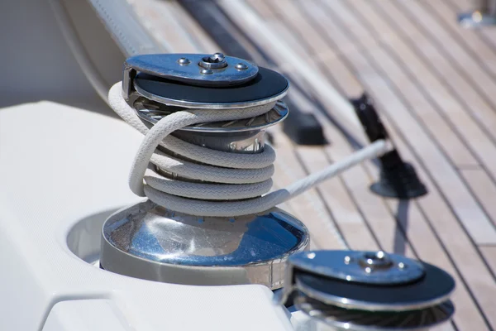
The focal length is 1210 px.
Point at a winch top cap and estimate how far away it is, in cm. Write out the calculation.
Location: (195, 68)
Opposite edges: (124, 64), (258, 71)
Apparent size = √((258 − 124)² + (71 − 64)²) = 134 px
Real size ≈ 11.0 cm
Distance from the camera = focal length × real size ÷ apparent size = 1210 × 11.0 ÷ 134 = 99.3 cm
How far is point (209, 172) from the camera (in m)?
0.976
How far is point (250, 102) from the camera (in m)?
0.955
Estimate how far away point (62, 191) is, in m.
1.113
